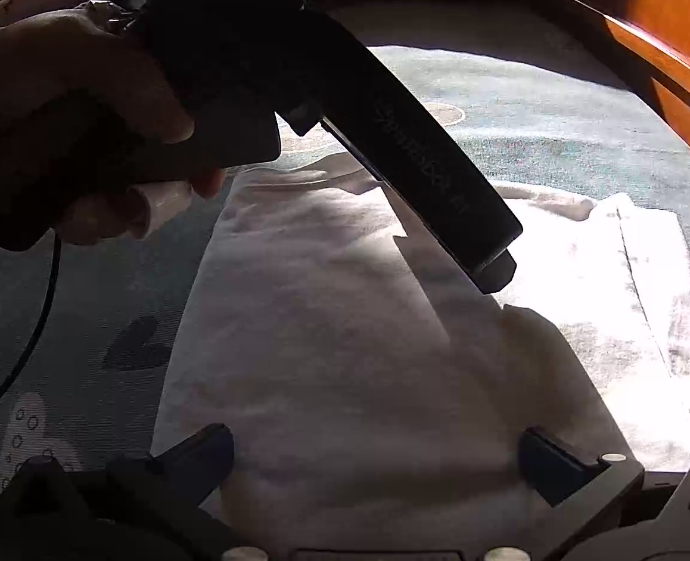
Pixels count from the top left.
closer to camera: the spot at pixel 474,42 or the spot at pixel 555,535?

The spot at pixel 555,535.

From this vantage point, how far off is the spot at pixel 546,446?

0.101m.

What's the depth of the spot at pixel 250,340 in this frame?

0.181m.

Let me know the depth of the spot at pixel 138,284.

0.241m.

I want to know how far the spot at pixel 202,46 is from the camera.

0.114m.

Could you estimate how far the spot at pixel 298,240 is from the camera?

0.220m.

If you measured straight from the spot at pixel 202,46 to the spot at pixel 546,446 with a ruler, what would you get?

0.148m.

